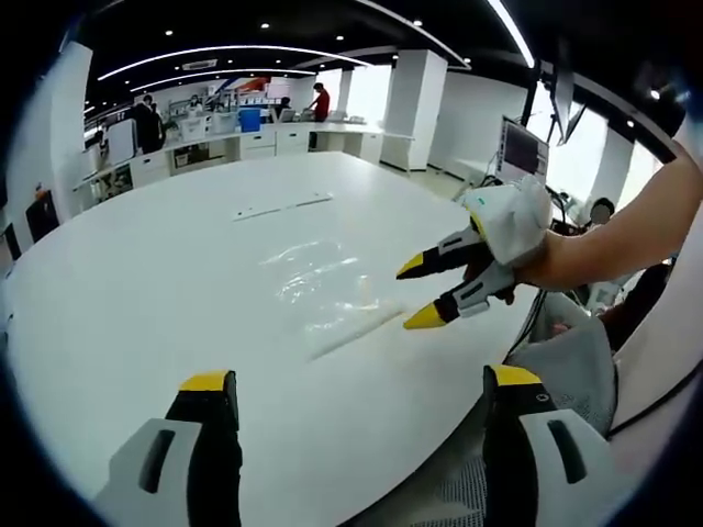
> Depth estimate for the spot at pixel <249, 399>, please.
The spot at pixel <249, 399> sits about 203 mm away.
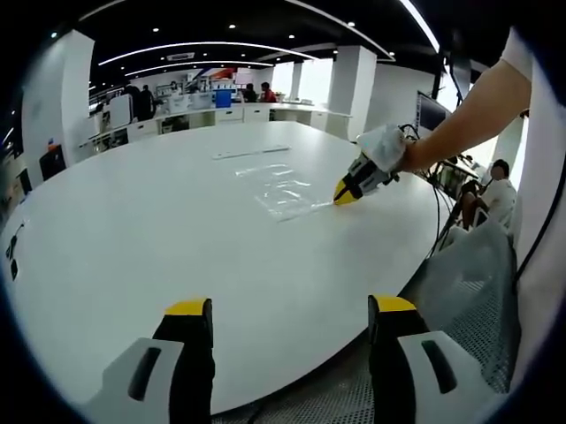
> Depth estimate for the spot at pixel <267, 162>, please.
The spot at pixel <267, 162> sits about 560 mm away.
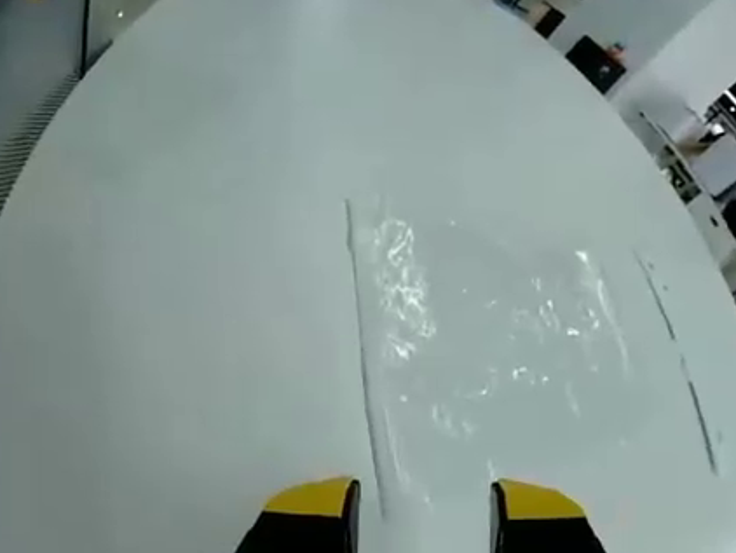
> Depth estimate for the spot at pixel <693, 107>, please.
The spot at pixel <693, 107> sits about 1840 mm away.
